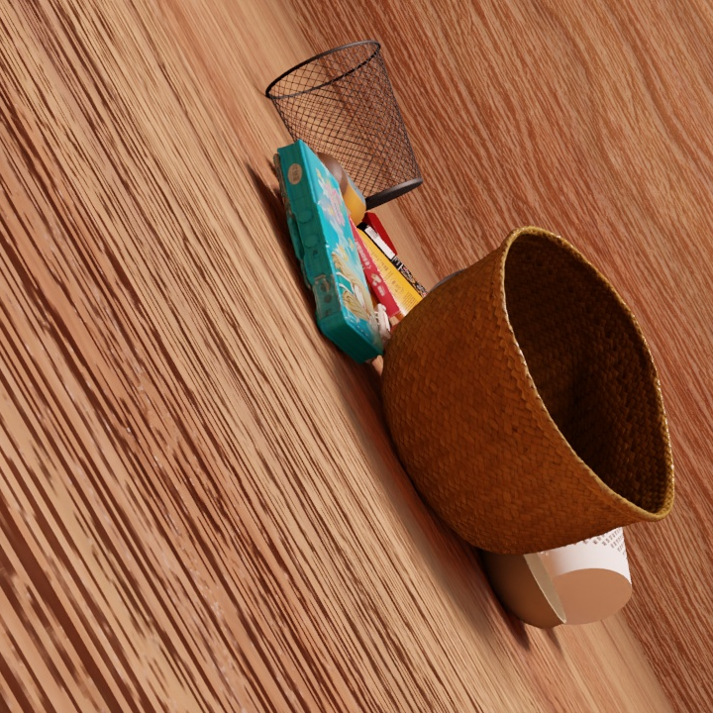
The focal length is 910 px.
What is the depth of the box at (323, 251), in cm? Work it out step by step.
Opposite edges: (296, 141), (360, 363)
True span ≈ 23.3 cm
Span in pixels = √((360 − 296)² + (363 − 141)²) = 231 px
Depth = focal length × true span / span in pixels = 910 × 23.3 / 231 = 91.8 cm
